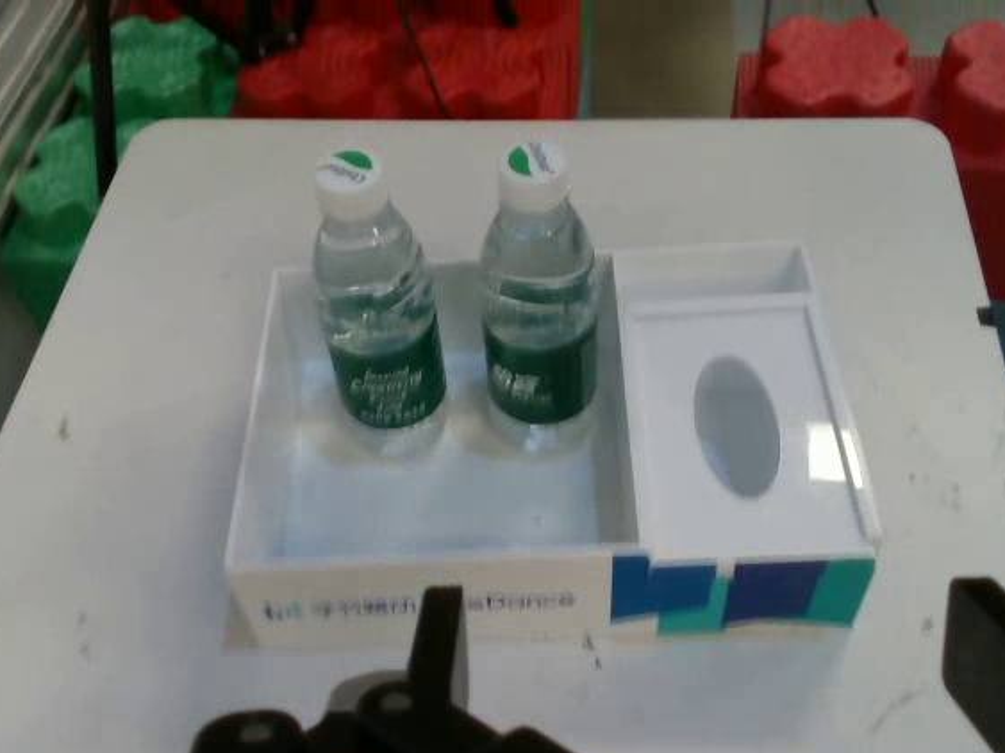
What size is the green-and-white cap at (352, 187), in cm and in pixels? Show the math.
Actual size ≈ 3.3 cm
Edges: (352, 148), (352, 218)
Apparent size = 218 − 148 = 70 px
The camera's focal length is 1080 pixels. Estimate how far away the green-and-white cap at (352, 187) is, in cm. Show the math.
Depth = focal length × actual size ÷ apparent size = 1080 × 3.3 ÷ 70 = 50.9 cm
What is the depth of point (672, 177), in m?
0.761
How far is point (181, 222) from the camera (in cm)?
76.9
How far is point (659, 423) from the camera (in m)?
0.536
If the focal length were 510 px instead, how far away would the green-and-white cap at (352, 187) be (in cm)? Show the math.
Depth = focal length × actual size ÷ apparent size = 510 × 3.3 ÷ 70 = 24.0 cm
